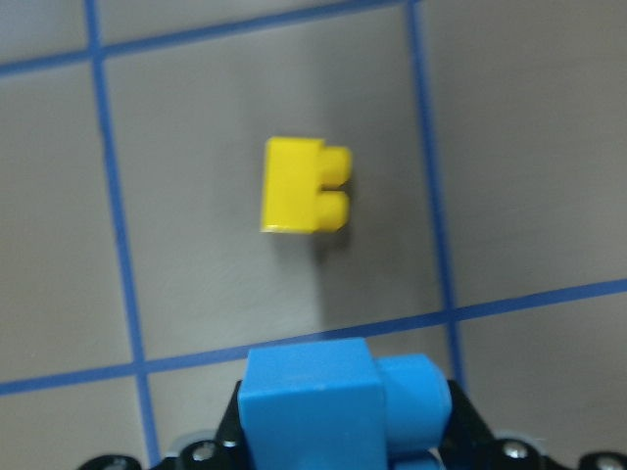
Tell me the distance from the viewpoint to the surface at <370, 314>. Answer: Roughly 312mm.
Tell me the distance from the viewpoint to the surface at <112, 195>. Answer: Roughly 315mm.
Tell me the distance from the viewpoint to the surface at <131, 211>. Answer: Roughly 315mm.
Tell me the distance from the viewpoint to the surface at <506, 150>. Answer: Roughly 307mm.
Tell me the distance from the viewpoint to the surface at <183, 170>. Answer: Roughly 313mm.
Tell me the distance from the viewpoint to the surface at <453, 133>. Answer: Roughly 307mm.
